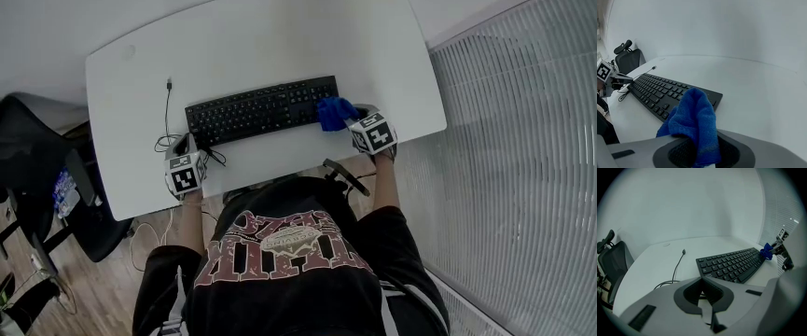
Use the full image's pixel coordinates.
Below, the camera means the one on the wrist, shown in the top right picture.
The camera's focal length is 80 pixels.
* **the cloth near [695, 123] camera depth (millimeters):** 88
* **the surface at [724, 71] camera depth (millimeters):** 316
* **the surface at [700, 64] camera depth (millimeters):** 412
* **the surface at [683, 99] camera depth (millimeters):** 104
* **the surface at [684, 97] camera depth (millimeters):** 105
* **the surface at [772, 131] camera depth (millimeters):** 109
